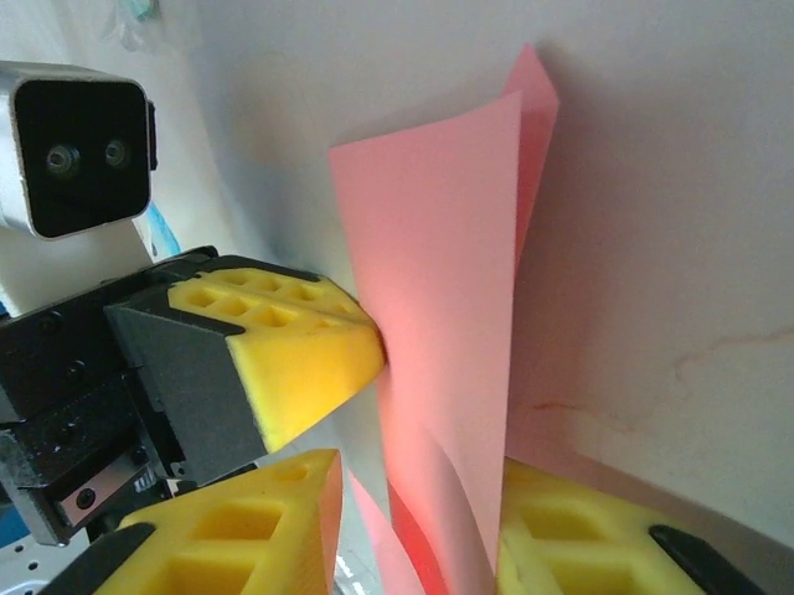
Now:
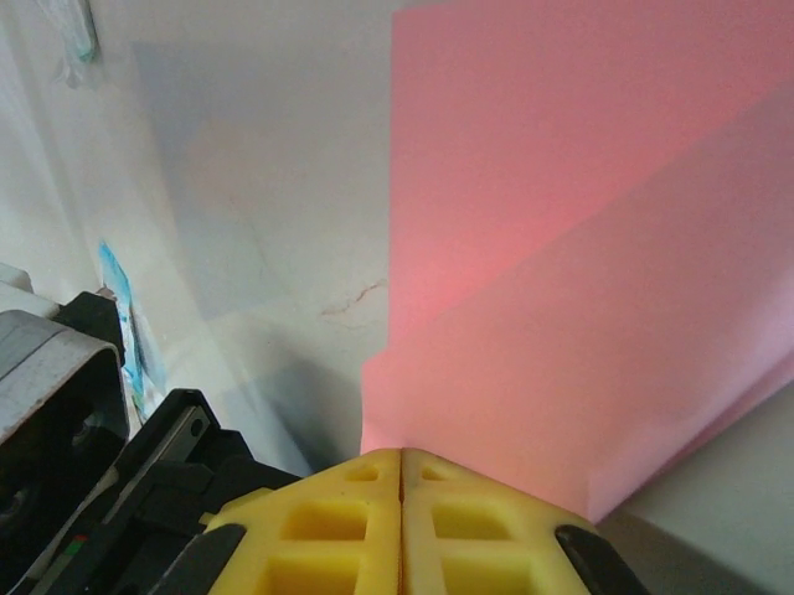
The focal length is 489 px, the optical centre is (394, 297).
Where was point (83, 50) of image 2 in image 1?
[141, 8]
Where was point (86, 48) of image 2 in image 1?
[143, 6]
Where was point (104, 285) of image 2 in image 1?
[153, 246]
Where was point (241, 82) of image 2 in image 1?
[379, 105]
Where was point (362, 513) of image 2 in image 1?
on the gripper
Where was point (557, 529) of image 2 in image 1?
on the gripper
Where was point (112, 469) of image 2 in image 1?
hidden
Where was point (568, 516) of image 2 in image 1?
on the gripper
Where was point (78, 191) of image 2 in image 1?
hidden
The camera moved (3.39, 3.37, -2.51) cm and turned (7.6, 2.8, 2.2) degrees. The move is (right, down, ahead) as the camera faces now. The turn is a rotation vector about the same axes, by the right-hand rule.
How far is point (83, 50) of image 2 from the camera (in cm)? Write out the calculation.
Match in image 1: (141, 8)
Lens distortion: small
Without the rotation = (141, 8) rotated by (-7.6, -2.8, -2.2) degrees = (118, 93)
Shift in y = 93 - 50 = 43 px
Pixels from centre = 93 - 297 = -204 px
Depth = (focal length * move down - pixels from centre * move ahead) / shift = (489 * 3.37 - (-204) * (-2.51)) / 43 = (1647.93 - 512.04) / 43 = 1135.89 / 43 = 26.4 cm
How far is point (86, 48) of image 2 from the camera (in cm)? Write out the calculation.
Match in image 1: (143, 6)
Lens distortion: small
Without the rotation = (143, 6) rotated by (-7.6, -2.8, -2.2) degrees = (120, 91)
Shift in y = 91 - 48 = 43 px
Pixels from centre = 91 - 297 = -206 px
Depth = (focal length * move down - pixels from centre * move ahead) / shift = (489 * 3.37 - (-206) * (-2.51)) / 43 = (1647.93 - 517.06) / 43 = 1130.87 / 43 = 26.3 cm
